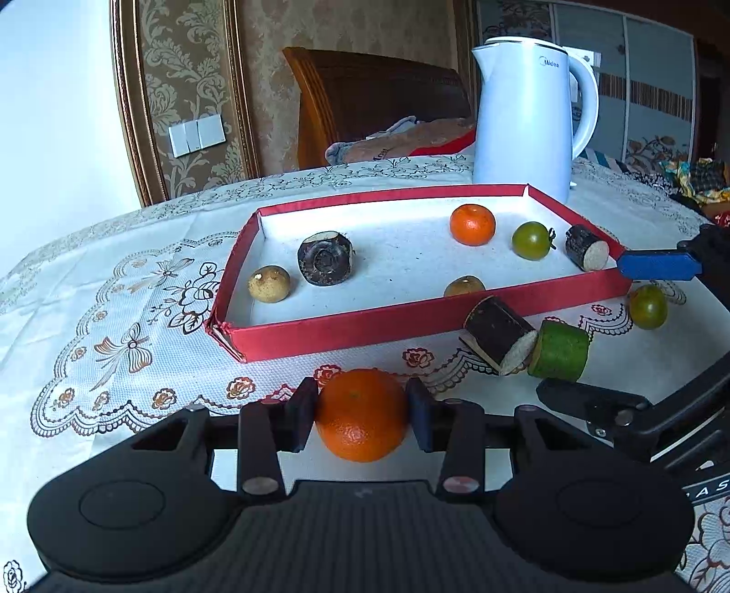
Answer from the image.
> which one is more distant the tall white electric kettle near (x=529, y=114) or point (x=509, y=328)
tall white electric kettle near (x=529, y=114)
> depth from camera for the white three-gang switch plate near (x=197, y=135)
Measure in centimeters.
79.3
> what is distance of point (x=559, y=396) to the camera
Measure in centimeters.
12.8
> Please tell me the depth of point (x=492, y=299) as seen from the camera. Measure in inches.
7.4
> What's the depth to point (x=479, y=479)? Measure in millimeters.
62
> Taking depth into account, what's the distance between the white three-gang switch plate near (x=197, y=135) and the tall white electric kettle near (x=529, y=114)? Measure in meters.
0.837
